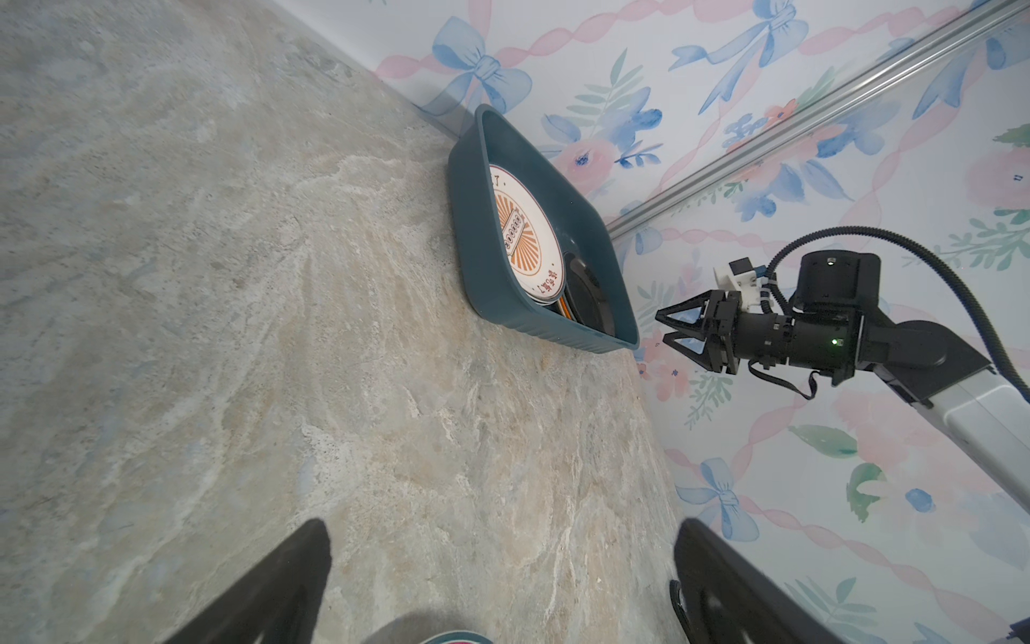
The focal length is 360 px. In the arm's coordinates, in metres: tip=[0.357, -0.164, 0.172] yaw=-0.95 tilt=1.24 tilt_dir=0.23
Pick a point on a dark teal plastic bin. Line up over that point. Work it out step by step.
Dark teal plastic bin: pixel (491, 278)
Going straight down, the gripper lands at: (266, 569)
Error right in the image ≈ 0.107 m
Error up in the image ≈ 0.221 m
Image right, in the arm's axes = (cos(yaw), sin(yaw)) = (cos(-0.95), sin(-0.95)) = (0.582, -0.813)
Image up, in the arm's axes = (-sin(yaw), cos(yaw)) = (0.813, 0.582)
Move = error right · image right + error up · image up = 0.107 · (0.582, -0.813) + 0.221 · (0.813, 0.582) = (0.242, 0.042) m
Target = tip + move = (0.357, -0.164) + (0.242, 0.042) = (0.599, -0.122) m
Length of the move = √(0.242² + 0.042²) = 0.246 m
Lined up before the move (within 0.02 m)? 0.246 ≥ 0.02, so no
